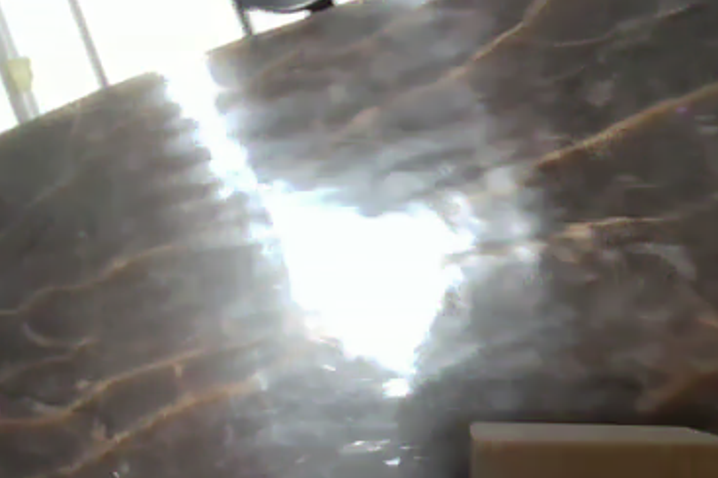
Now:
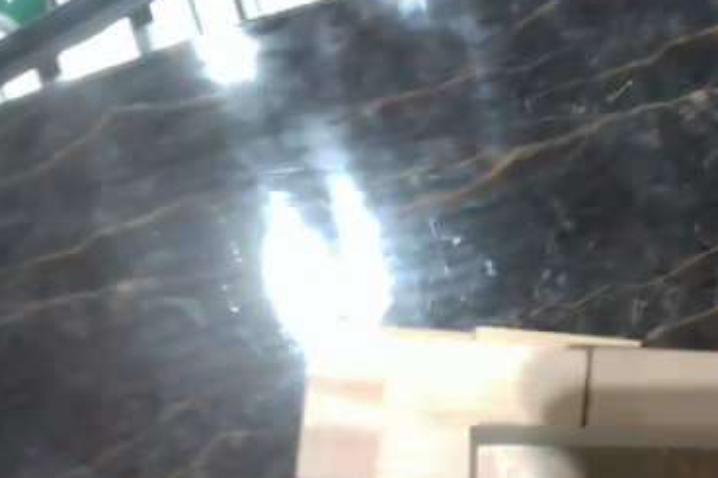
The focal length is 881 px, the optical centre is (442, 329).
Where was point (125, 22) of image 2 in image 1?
out of view
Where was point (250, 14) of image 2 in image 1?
out of view
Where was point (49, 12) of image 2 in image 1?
out of view
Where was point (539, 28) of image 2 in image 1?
out of view
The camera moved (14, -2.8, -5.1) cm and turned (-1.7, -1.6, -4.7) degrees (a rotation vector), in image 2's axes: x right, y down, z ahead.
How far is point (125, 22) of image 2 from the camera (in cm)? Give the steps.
In image 1: out of view, so can't triangulate
Estimated depth: about 38.0 cm
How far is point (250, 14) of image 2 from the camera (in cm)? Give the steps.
In image 1: out of view, so can't triangulate
Estimated depth: about 38.0 cm
